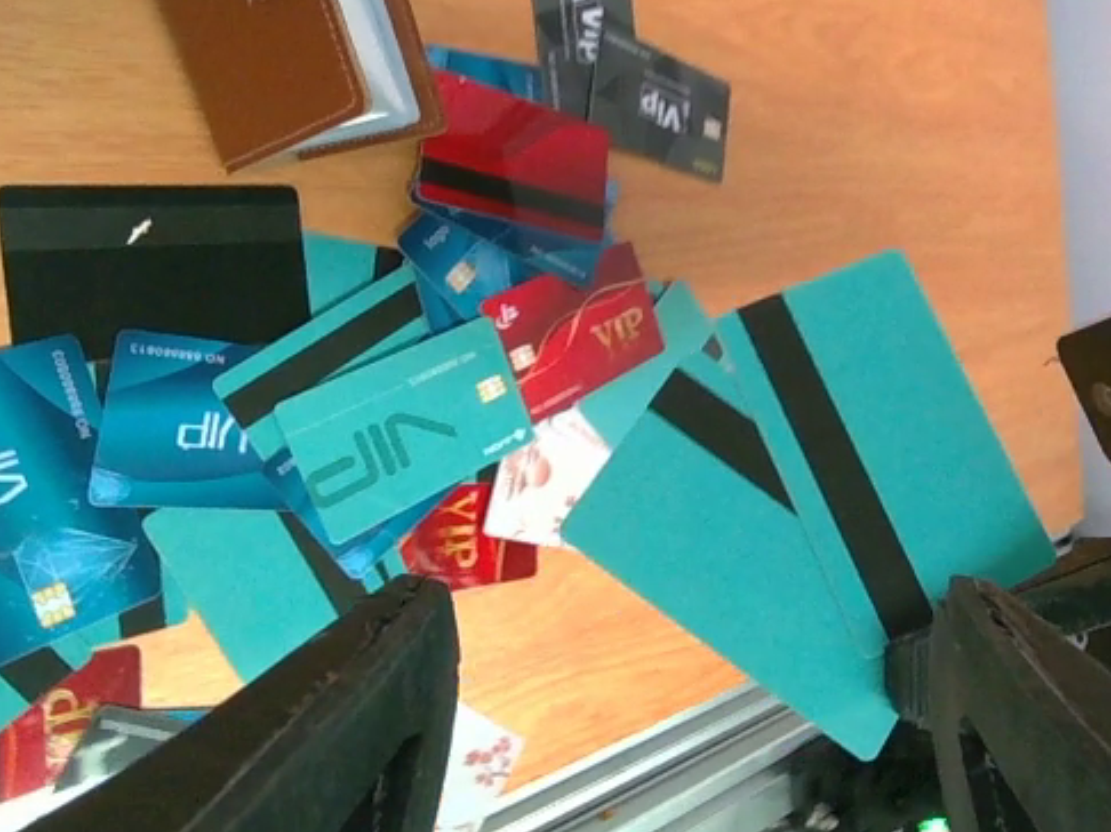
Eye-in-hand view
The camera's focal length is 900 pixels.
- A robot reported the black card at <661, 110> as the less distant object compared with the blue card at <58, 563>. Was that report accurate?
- No
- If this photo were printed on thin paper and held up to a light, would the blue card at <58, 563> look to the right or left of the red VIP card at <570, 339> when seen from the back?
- Right
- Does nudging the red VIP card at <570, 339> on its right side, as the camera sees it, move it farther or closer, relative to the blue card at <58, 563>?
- Closer
